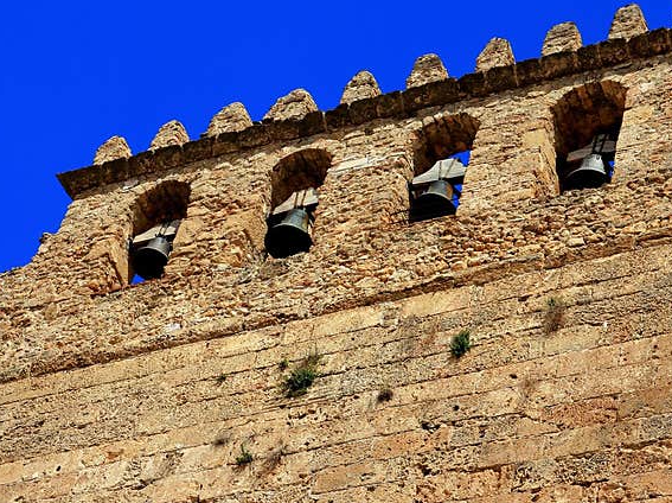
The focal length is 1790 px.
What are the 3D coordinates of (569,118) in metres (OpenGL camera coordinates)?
(2.38, 1.36, -18.18)

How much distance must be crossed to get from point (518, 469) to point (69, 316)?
5.89 meters

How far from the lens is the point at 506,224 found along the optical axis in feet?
53.1

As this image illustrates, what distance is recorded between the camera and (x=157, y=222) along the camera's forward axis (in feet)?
64.7

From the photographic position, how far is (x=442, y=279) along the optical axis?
52.1 feet

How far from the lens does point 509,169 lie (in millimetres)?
17095

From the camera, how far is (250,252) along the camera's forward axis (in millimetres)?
18052

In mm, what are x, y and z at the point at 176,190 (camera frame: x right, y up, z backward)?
(-1758, 670, -19615)

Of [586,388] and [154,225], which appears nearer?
[586,388]

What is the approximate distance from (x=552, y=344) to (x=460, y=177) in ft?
11.5

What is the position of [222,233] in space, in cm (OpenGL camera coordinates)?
(-116, 19, -1824)

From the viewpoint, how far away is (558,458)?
1359 centimetres

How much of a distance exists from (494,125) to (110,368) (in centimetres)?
457

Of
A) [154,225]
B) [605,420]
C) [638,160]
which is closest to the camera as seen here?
[605,420]

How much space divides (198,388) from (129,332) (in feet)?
4.74

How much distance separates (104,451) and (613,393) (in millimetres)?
4672

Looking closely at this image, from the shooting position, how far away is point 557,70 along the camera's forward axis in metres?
18.4

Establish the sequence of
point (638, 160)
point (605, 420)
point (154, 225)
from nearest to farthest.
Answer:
point (605, 420), point (638, 160), point (154, 225)

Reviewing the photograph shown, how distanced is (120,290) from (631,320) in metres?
5.68

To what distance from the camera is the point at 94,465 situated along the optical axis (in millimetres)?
15752

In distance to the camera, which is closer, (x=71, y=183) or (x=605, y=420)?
(x=605, y=420)

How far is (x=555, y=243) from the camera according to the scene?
1570cm
